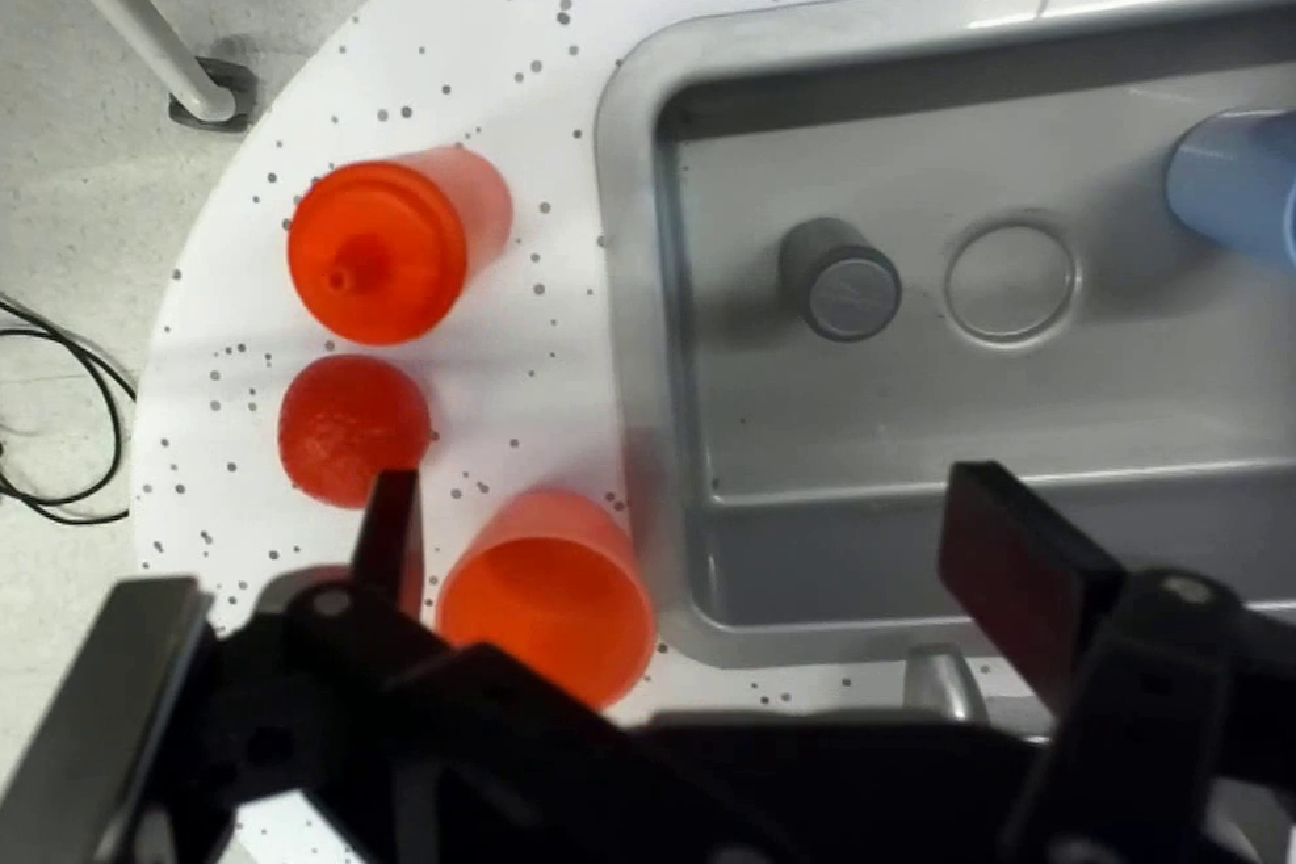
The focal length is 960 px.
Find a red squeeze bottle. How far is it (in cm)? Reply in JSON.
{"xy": [399, 246], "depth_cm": 18.8}
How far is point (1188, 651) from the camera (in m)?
0.097
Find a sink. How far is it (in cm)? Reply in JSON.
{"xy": [630, 311], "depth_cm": 26.6}
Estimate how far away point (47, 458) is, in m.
0.981
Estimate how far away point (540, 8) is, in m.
0.245
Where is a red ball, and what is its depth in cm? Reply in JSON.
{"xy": [353, 427], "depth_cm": 26.1}
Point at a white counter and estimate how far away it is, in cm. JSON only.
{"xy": [565, 91], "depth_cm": 25.1}
